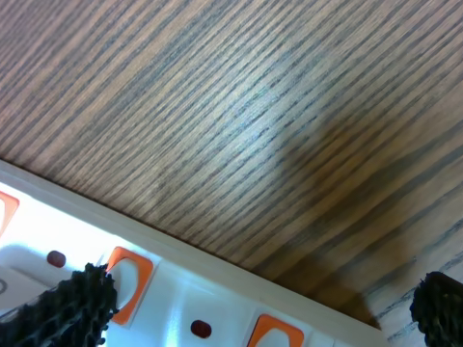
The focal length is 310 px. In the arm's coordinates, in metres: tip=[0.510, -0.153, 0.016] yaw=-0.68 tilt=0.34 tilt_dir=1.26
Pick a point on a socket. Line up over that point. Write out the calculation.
Socket: pixel (207, 295)
Going straight down, the gripper lands at: (279, 257)
Error right in the picture ≈ -0.021 m
Error up in the picture ≈ -0.006 m
Picture right, in the arm's axes = (cos(yaw), sin(yaw)) = (cos(-0.68), sin(-0.68)) = (0.778, -0.629)
Picture up, in the arm's axes = (-sin(yaw), cos(yaw)) = (0.629, 0.778)
Move = error right * picture right + error up * picture up = -0.021 * (0.778, -0.629) + (-0.006) * (0.629, 0.778) = (-0.020, 0.009) m
Goal = tip + move = (0.510, -0.153) + (-0.020, 0.009) = (0.490, -0.144) m
Length of the move = sqrt((-0.020)^2 + 0.009^2) = 0.022 m
Lined up already (within 0.02 m)? 0.022 >= 0.02, so no
